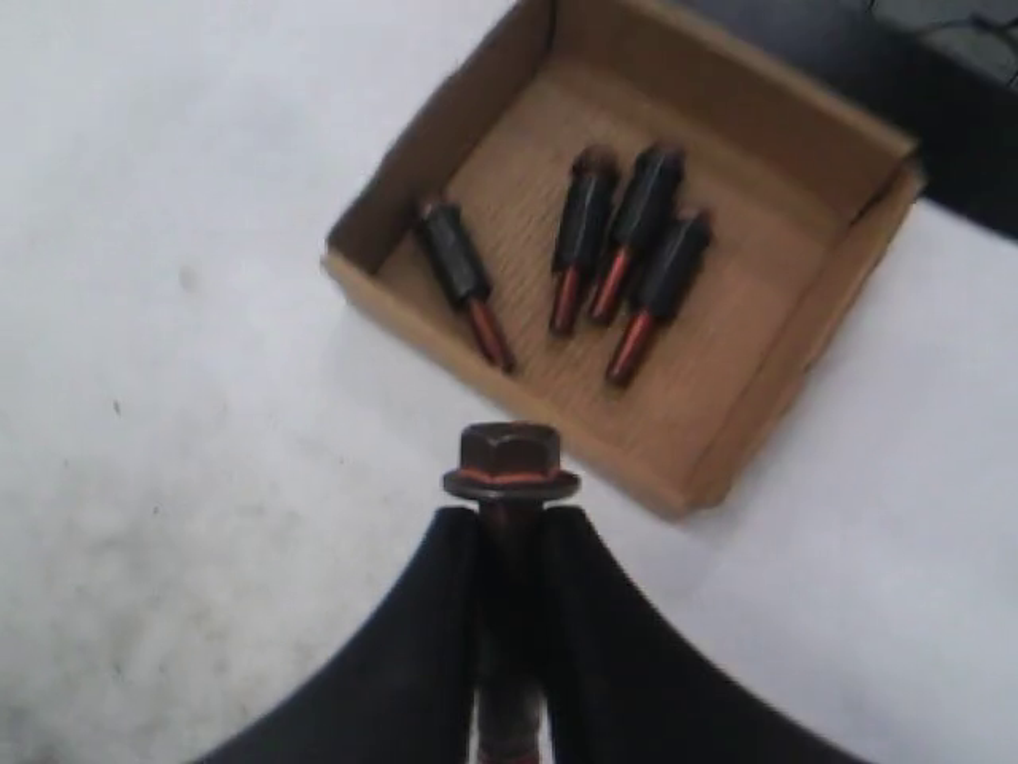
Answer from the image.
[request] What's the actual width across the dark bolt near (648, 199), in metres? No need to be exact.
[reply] ~0.02 m
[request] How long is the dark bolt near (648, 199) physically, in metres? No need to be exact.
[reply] ~0.08 m
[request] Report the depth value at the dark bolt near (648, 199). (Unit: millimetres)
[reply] ~302 mm
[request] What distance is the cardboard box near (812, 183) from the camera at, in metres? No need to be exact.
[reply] ~0.31 m
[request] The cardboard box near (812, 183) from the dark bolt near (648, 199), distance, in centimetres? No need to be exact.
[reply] ~7 cm
